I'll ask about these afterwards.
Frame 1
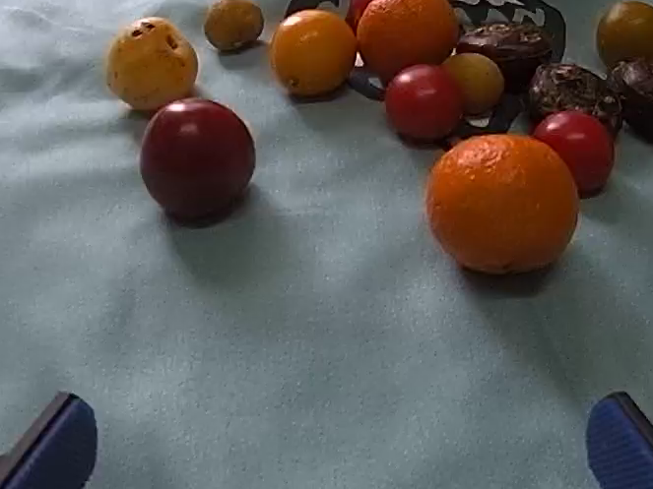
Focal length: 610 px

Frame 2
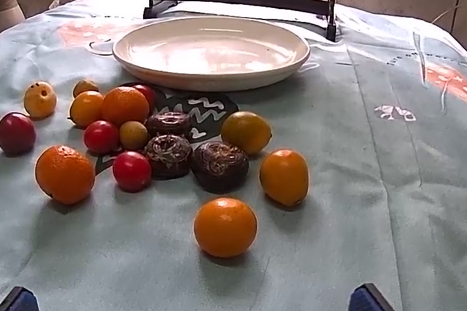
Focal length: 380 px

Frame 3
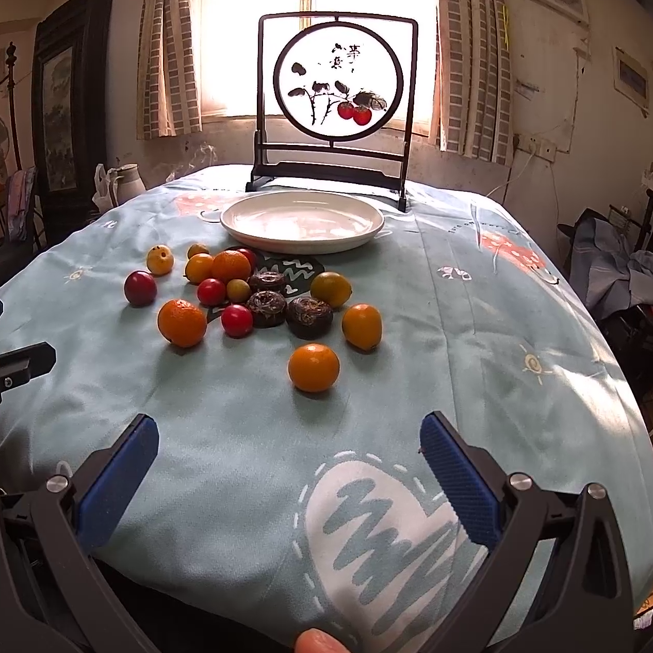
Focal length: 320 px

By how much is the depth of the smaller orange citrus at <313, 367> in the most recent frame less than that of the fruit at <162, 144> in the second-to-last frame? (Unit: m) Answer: 0.075 m
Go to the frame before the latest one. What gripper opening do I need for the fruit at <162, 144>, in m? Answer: 0.036 m
